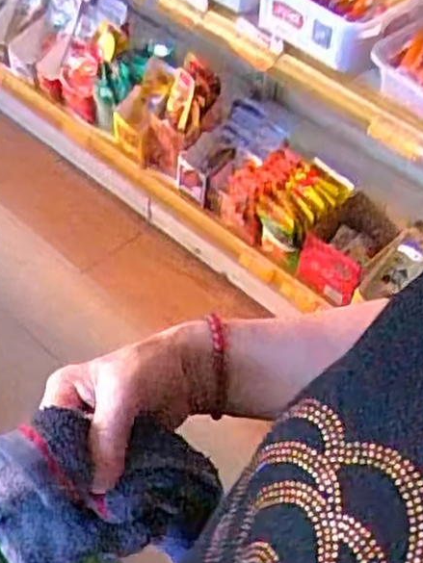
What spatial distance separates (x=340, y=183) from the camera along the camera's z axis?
1686 millimetres

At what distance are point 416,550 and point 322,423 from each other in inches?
2.34

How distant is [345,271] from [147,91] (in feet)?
2.06

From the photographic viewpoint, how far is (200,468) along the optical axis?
40.1 cm

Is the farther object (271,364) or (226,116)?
(226,116)

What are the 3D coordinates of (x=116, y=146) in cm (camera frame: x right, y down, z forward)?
(-23.9, -32.7, 194.7)

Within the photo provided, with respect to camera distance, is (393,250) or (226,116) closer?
(393,250)

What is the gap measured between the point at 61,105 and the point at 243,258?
0.68m

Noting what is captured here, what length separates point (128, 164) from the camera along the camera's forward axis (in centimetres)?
192.3

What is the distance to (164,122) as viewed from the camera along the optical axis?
178.1 centimetres

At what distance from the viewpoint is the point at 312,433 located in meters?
0.26

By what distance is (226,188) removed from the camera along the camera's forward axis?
1.71 metres

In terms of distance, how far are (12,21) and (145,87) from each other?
55.3 cm

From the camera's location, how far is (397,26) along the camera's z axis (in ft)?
4.61

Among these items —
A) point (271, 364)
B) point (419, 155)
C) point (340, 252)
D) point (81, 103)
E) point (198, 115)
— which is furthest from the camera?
point (81, 103)

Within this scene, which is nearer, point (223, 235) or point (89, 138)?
point (223, 235)

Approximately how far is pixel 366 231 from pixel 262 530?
1431 mm

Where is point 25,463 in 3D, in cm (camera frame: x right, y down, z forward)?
(-8.8, 8.6, 34.5)

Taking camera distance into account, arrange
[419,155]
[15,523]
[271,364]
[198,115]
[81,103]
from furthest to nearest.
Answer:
[81,103]
[198,115]
[419,155]
[271,364]
[15,523]

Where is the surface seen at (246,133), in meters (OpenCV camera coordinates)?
(0.078, -0.334, 1.831)

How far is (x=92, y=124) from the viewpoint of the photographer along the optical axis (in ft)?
6.79

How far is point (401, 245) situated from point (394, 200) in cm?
11.9

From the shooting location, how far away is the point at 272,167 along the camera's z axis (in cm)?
169.8
